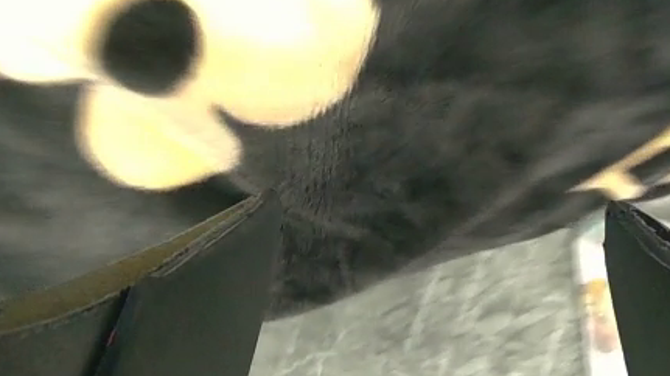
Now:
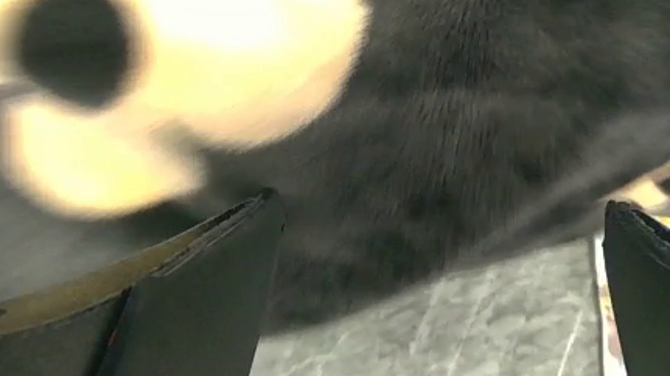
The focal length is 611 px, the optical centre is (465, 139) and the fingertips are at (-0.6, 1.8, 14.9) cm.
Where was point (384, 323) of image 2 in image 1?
[380, 321]
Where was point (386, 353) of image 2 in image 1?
[382, 350]
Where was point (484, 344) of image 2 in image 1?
[474, 340]
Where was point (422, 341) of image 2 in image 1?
[415, 337]
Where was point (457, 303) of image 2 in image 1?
[448, 302]
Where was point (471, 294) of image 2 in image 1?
[461, 293]
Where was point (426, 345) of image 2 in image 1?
[420, 342]
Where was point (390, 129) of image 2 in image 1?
[394, 116]
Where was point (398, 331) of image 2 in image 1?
[393, 329]
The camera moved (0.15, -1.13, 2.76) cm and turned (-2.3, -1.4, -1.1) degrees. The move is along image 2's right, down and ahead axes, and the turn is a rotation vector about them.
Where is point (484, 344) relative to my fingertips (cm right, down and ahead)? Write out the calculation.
Same point in image 1: (474, 340)
Lens distortion: small
With the camera's turn undone = (474, 340) rotated by (2.3, 1.4, 1.1) degrees = (485, 314)
Disparity in y = 314 - 344 = -30 px
Pixels from centre = 314 - 139 = 175 px
Depth = (focal length * move down - pixels from centre * move ahead) / disparity = (611 * (-1.13) - 175 * 2.76) / (-30) = (-690.43 - 483) / (-30) = -1173.43 / (-30) = 39.1 cm
Right of the camera = (x - centre x) * depth / focal length = (484 - 465) * 39.1 / 611 = 1.2 cm
Down from the camera = (y - centre y) * depth / focal length = (344 - 139) * 39.1 / 611 = 13.1 cm
From the fingertips = (right, down, depth) - fingertips = (1.2, 13.1, 39.1) - (-0.6, 1.8, 14.9) = (1.8, 11.3, 24.2) cm
Would the fingertips close on that exact spot? no
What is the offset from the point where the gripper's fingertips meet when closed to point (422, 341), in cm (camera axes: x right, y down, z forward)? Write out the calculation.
Same point in image 1: (415, 337)
Lens distortion: small
With the camera's turn undone = (415, 337) rotated by (2.3, 1.4, 1.1) degrees = (427, 309)
Disparity in y = 309 - 341 = -32 px
Pixels from centre = 309 - 139 = 170 px
Depth = (focal length * move down - pixels from centre * move ahead) / disparity = (611 * (-1.13) - 170 * 2.76) / (-32) = (-690.43 - 469.2) / (-32) = -1159.63 / (-32) = 36.2 cm
Right of the camera = (x - centre x) * depth / focal length = (422 - 465) * 36.2 / 611 = -2.5 cm
Down from the camera = (y - centre y) * depth / focal length = (341 - 139) * 36.2 / 611 = 12.0 cm
From the fingertips = (right, down, depth) - fingertips = (-2.5, 12.0, 36.2) - (-0.6, 1.8, 14.9) = (-1.9, 10.2, 21.3) cm
Would the fingertips close on that exact spot? no
